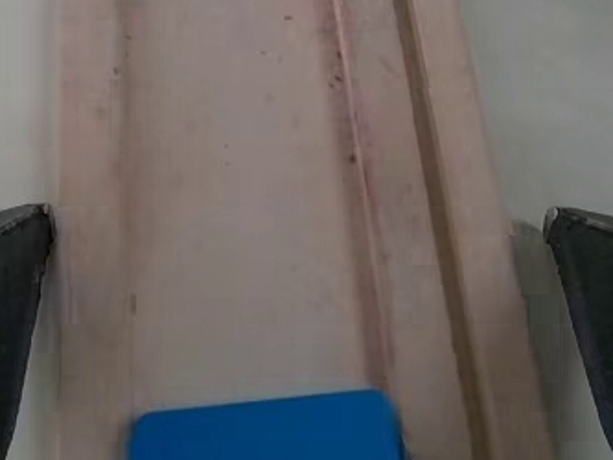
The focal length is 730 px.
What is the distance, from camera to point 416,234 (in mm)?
100

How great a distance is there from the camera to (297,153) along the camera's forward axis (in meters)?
0.104

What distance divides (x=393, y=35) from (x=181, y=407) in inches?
2.39

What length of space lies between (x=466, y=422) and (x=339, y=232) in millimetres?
29

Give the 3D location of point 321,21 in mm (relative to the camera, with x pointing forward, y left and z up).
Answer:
(110, -2, 32)

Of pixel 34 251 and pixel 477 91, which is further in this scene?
pixel 477 91

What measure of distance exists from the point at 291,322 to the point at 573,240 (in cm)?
3.8

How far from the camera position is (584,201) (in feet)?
0.366

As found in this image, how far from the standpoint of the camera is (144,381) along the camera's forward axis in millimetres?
92

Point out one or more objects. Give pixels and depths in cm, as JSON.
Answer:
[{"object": "tray", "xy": [236, 69], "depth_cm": 10.7}]

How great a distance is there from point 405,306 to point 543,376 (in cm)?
2.3

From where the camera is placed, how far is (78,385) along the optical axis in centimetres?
8.9

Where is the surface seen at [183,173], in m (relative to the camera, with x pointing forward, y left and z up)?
(0.102, 0.017, 0.008)

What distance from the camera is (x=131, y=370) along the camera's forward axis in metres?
0.092

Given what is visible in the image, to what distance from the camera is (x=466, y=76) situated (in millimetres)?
106

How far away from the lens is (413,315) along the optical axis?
0.318 feet

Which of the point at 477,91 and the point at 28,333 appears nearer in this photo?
the point at 28,333
